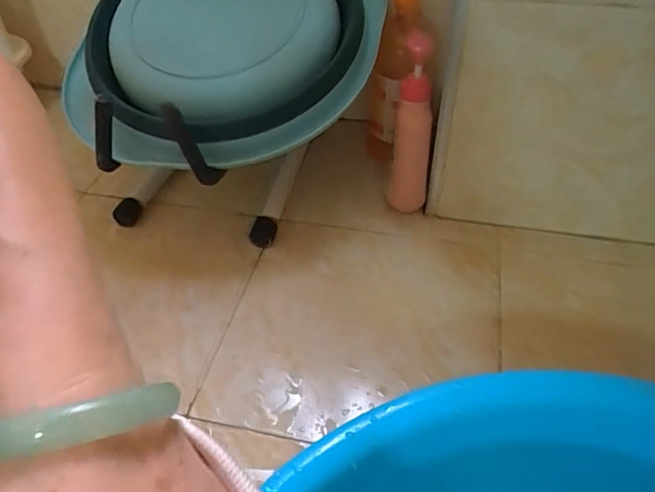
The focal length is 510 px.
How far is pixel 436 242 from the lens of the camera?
66.4 cm

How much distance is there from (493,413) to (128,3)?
0.61m

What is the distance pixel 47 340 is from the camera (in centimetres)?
16.9

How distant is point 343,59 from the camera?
0.57 m

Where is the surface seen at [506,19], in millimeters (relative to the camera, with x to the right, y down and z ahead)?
(186, -236, 530)

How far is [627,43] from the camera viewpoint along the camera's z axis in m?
0.50

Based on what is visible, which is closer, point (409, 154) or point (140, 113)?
point (140, 113)

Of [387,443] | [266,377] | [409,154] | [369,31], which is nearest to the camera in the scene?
[387,443]

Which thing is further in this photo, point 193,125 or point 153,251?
point 153,251

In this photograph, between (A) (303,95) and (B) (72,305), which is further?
(A) (303,95)

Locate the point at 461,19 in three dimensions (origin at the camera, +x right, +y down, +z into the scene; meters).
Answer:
(0.142, -0.240, 0.540)

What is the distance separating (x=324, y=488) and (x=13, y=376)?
0.19 meters

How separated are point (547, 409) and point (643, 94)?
0.39 m

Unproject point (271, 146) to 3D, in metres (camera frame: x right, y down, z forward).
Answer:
(-0.061, -0.108, 0.554)

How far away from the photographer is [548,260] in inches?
25.07

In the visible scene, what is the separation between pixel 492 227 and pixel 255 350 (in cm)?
35.4

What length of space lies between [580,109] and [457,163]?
0.15 meters

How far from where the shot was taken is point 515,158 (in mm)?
617

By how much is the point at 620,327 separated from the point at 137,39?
643 mm

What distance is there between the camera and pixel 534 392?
1.044 ft

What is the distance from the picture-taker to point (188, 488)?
0.553 ft

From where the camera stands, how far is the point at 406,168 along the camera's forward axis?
0.68 metres

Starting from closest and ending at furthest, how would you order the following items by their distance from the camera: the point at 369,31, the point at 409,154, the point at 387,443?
the point at 387,443 → the point at 369,31 → the point at 409,154
